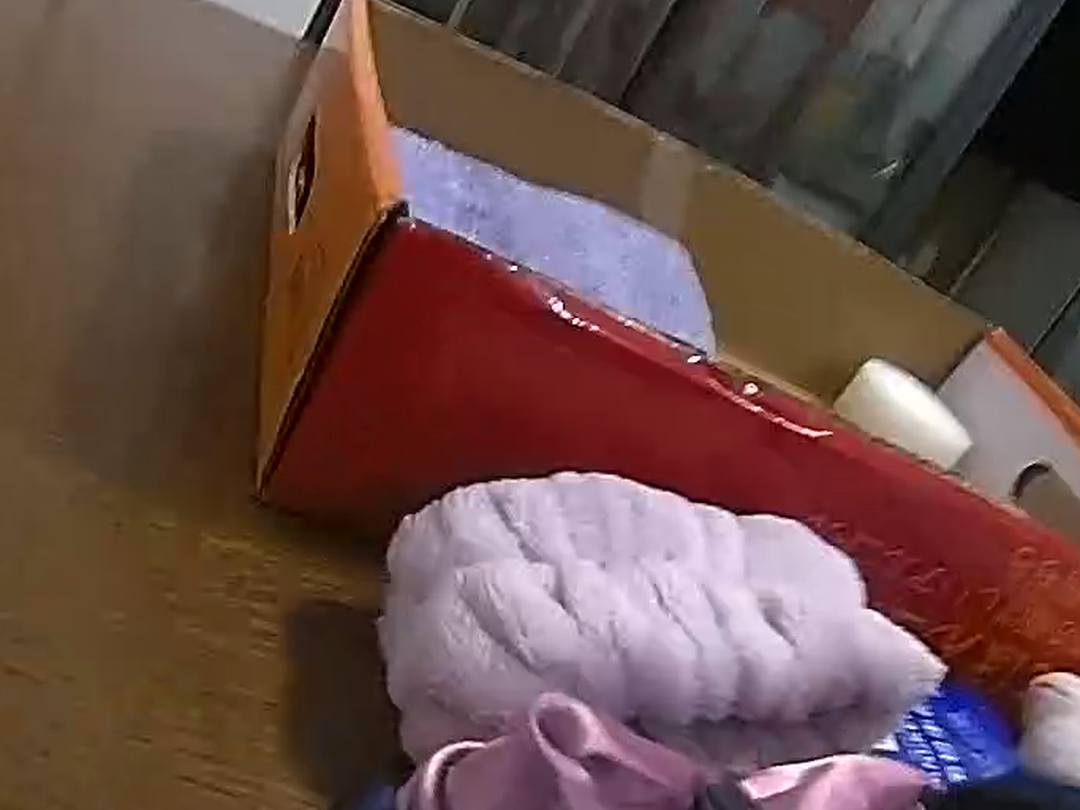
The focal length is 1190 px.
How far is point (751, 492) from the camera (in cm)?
25.9
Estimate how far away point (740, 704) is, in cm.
20.5
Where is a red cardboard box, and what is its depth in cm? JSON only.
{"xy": [418, 366], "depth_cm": 22.6}
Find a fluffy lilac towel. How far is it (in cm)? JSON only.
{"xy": [717, 630], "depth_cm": 20.2}
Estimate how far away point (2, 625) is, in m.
0.181
